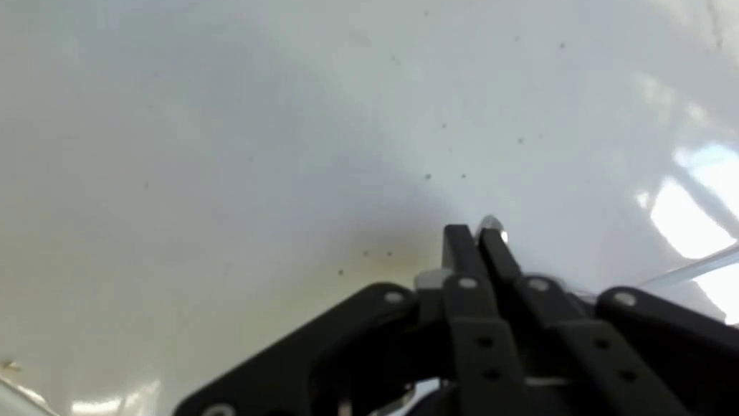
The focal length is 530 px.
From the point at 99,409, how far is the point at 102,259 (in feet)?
0.325

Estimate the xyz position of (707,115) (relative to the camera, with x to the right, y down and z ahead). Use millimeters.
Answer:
(135, -37, 208)

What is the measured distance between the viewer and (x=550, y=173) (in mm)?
210

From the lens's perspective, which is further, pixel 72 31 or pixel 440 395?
pixel 72 31

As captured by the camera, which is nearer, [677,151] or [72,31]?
[72,31]

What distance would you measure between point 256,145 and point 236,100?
0.70 inches

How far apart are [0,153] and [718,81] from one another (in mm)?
252

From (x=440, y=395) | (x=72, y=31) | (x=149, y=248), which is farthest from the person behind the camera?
(x=149, y=248)

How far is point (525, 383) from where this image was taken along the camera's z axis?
88mm

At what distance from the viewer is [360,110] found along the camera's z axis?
0.177 m

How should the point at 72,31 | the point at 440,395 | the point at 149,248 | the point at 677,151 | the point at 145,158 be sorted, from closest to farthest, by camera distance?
the point at 440,395, the point at 72,31, the point at 145,158, the point at 149,248, the point at 677,151

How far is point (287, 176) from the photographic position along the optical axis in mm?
187

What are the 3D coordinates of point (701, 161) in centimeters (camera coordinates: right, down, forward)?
(14.2, -2.0, 22.4)

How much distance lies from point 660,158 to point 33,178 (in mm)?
234

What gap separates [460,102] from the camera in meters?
0.182

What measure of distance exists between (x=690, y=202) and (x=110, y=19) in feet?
0.795

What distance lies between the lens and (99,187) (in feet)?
0.582

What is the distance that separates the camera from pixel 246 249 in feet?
0.674

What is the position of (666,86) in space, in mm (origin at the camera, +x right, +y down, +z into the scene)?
(111, -46, 195)

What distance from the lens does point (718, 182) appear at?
0.770 ft

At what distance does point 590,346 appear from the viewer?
9.5 centimetres

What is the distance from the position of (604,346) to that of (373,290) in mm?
50

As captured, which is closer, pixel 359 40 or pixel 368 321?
pixel 368 321
